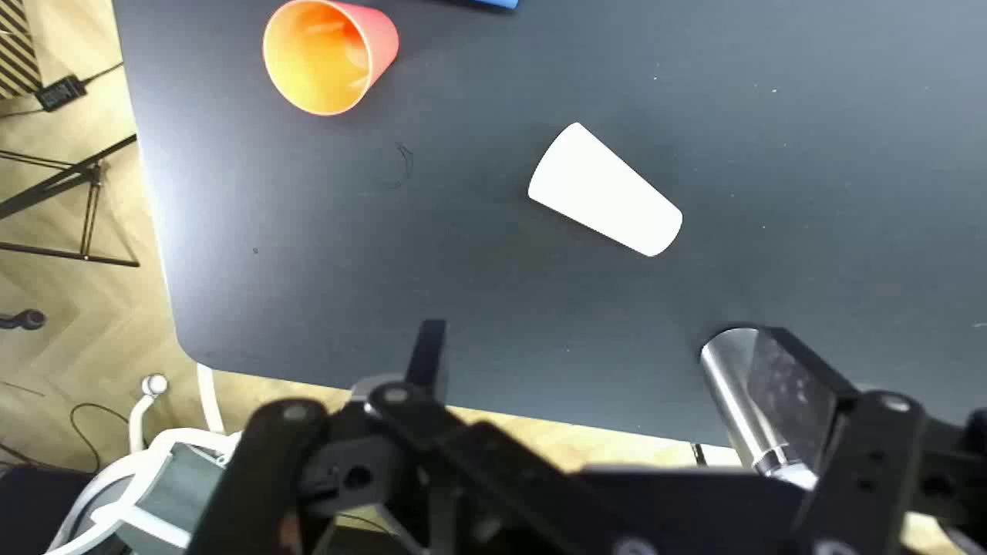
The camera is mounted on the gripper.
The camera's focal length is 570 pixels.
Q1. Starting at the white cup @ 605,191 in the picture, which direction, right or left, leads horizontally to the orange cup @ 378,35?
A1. left

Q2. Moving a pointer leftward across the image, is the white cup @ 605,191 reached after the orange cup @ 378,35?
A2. no

